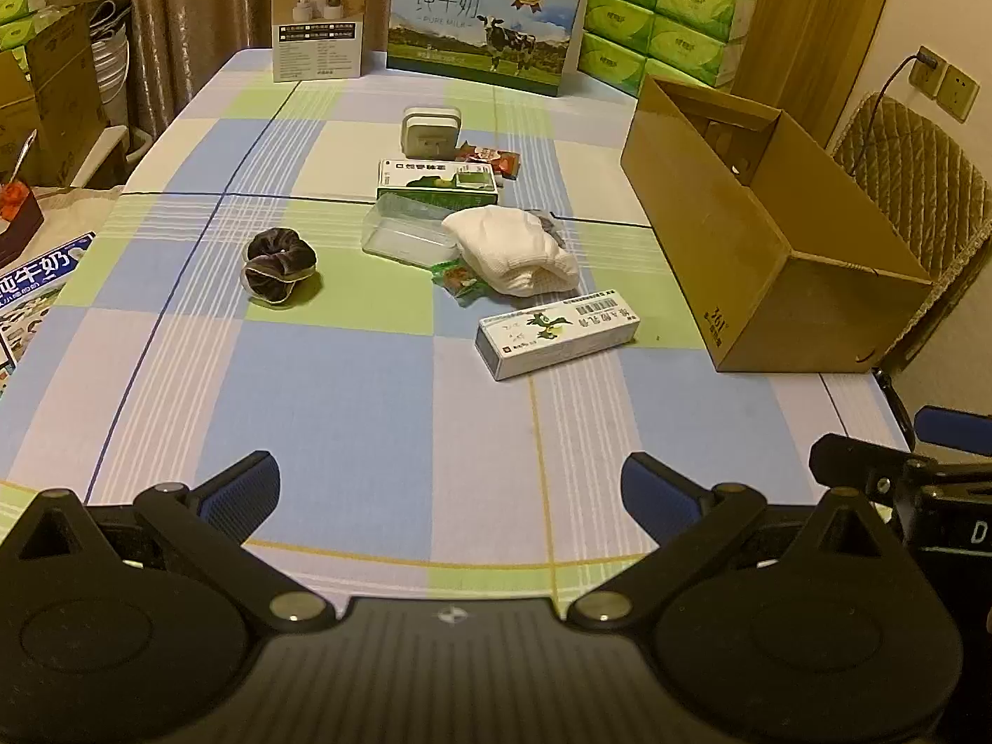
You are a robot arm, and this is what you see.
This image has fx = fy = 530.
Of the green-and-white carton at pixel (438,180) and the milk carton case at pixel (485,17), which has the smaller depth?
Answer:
the green-and-white carton
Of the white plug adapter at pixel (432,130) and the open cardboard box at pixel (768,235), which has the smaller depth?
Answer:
the open cardboard box
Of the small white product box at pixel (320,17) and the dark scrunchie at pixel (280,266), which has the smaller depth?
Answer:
the dark scrunchie
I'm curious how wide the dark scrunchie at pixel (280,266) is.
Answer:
6.1 centimetres
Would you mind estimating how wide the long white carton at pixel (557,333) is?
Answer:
4.6 centimetres
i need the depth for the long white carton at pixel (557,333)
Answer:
37.1 centimetres
